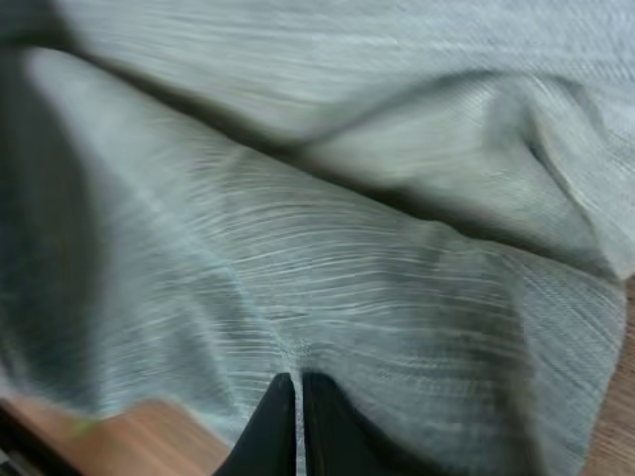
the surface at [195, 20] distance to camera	14 cm
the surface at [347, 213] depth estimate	13 cm
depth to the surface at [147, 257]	17 cm
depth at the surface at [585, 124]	10 cm
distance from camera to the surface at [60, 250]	19 cm
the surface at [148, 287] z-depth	18 cm
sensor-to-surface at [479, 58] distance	11 cm
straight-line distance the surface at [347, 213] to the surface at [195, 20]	8 cm
